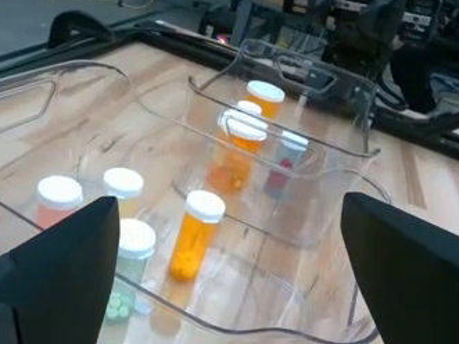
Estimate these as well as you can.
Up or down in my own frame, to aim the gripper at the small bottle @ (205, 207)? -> Down.
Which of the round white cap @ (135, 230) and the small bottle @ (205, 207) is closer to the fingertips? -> The round white cap.
